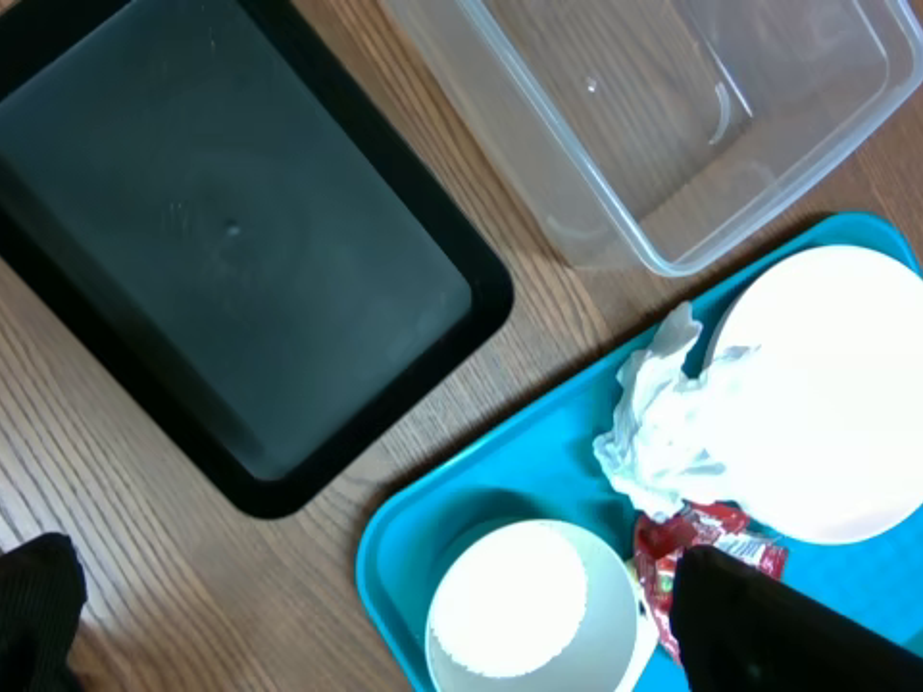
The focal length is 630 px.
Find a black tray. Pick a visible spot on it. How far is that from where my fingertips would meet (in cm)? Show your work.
Where the fingertips would meet: pixel (373, 569), depth ≈ 9.5 cm
Black tray: pixel (275, 320), depth ≈ 35.0 cm
Forward = object depth − fingertip depth = 35.0 − 9.5 = 25.5 cm
Right of the fingertips ≈ -5.7 cm
Down from the fingertips ≈ -5.0 cm
Straight-line distance = √(forward² + right² + down²) = √(25.5² + (-5.7)² + (-5.0)²) = 26.6 cm
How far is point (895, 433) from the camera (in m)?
0.41
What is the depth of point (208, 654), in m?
0.35
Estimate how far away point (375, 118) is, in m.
0.35
